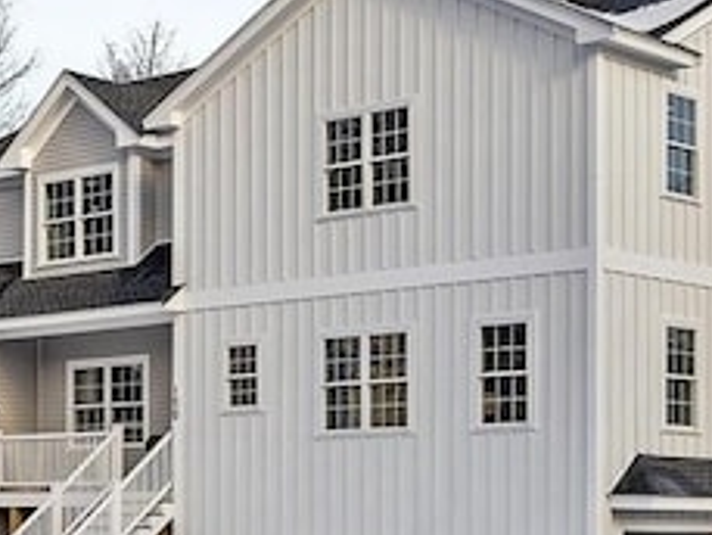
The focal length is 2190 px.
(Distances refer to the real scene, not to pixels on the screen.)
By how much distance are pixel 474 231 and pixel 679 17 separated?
3.54 meters

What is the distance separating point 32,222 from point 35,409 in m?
2.92

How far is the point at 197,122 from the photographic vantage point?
28.7 m

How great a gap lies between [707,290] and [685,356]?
2.91ft

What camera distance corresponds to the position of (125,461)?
31443 millimetres

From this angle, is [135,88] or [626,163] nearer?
[626,163]

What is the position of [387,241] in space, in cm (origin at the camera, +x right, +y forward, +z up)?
(37, 2642, 32)

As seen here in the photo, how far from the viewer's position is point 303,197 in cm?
2737

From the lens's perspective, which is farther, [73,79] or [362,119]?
[73,79]

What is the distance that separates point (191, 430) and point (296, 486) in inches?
82.0

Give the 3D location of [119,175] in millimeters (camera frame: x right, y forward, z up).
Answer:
(-3464, 32034, 1345)

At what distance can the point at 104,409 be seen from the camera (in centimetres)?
3234

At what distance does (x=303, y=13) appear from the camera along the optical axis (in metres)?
27.5

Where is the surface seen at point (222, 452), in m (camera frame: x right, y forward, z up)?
(-1.71, 28.00, -2.36)

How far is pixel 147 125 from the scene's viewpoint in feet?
95.3

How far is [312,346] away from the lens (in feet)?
88.9

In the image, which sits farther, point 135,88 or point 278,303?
point 135,88

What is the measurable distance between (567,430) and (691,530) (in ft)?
7.56

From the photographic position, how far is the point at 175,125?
28.9 metres

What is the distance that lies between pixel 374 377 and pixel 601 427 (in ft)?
11.2

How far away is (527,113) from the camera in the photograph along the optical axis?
82.5 ft
